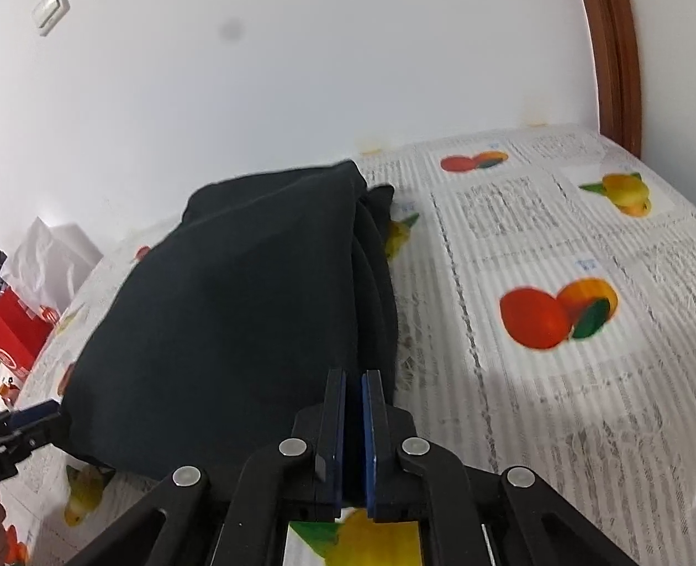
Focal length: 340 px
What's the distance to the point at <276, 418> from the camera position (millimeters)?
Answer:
Its depth is about 135 mm.
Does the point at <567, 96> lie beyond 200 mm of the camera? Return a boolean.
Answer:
true
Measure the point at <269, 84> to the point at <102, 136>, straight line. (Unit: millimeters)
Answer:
That's roughly 334 mm.
